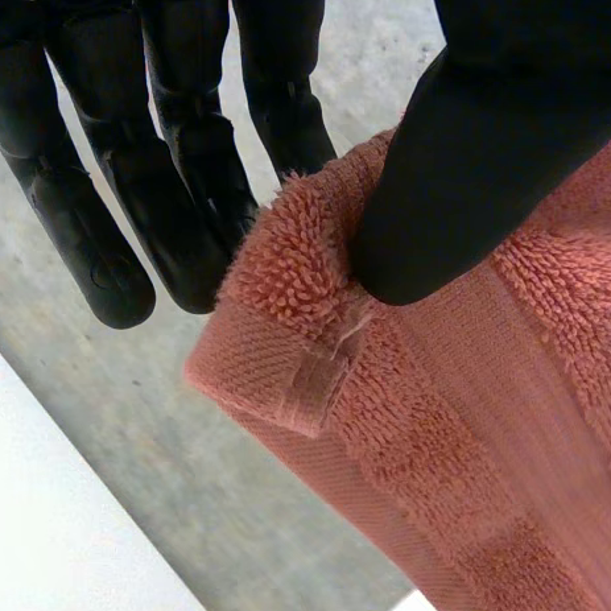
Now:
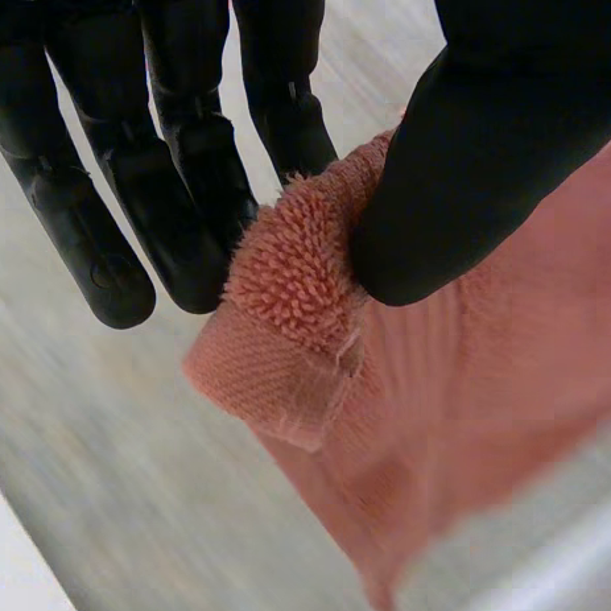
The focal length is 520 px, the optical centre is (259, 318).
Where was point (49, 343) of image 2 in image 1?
[127, 371]
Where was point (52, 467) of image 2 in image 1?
[139, 464]
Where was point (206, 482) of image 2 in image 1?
[257, 465]
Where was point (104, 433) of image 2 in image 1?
[177, 436]
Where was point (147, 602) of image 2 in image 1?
[220, 557]
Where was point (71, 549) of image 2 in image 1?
[160, 523]
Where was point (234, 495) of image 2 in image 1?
[278, 473]
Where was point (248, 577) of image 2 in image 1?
[294, 532]
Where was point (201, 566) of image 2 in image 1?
[258, 527]
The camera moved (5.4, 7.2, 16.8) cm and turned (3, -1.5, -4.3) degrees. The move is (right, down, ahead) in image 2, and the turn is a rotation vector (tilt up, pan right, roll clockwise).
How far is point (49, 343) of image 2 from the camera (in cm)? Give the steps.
Same point in image 1: (127, 371)
Lens distortion: small
Corrected for the turn = (127, 371) rotated by (-3, 1.5, 4.3) degrees = (136, 389)
Shift in x = 136 - 49 = 87 px
Pixels from centre = 136 - 259 = -123 px
Depth = (focal length * move right - pixels from centre * move ahead) / shift = (520 * 5.4 - (-123) * 16.8) / 87 = (2808 - (-2066.4)) / 87 = 4874.4 / 87 = 56.0 cm
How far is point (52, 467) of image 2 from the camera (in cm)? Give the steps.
Same point in image 1: (139, 464)
Lens distortion: small
Corrected for the turn = (139, 464) rotated by (-3, 1.5, 4.3) degrees = (140, 484)
Shift in x = 140 - 52 = 88 px
Pixels from centre = 140 - 259 = -119 px
Depth = (focal length * move right - pixels from centre * move ahead) / shift = (520 * 5.4 - (-119) * 16.8) / 88 = (2808 - (-1999.2)) / 88 = 4807.2 / 88 = 54.6 cm
